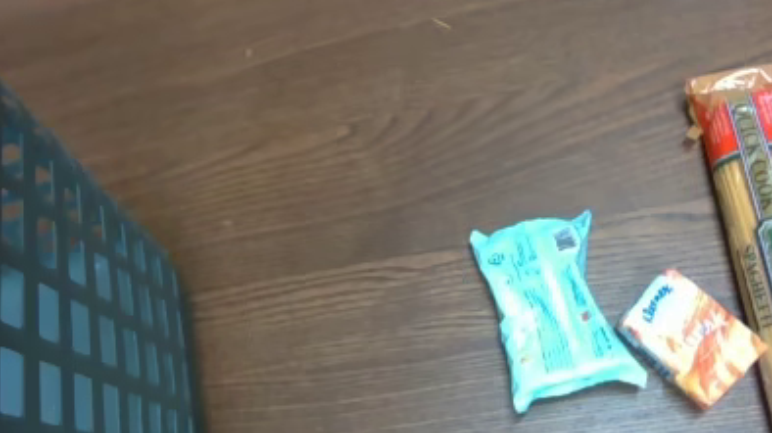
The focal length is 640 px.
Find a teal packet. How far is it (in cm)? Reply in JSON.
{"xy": [569, 355], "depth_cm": 39.1}
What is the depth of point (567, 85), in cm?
49.6
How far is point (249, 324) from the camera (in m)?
0.465
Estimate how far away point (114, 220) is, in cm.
36.3
